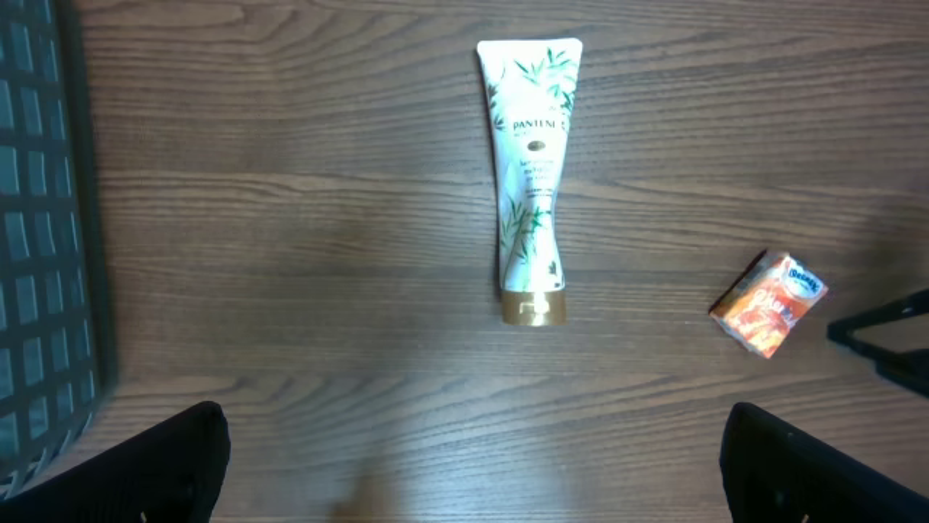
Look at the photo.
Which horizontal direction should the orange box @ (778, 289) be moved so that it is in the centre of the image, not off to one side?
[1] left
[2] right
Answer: [1] left
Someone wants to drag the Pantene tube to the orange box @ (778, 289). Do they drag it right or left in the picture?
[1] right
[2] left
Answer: [1] right
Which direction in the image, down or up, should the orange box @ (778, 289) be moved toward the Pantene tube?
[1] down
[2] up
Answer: [2] up
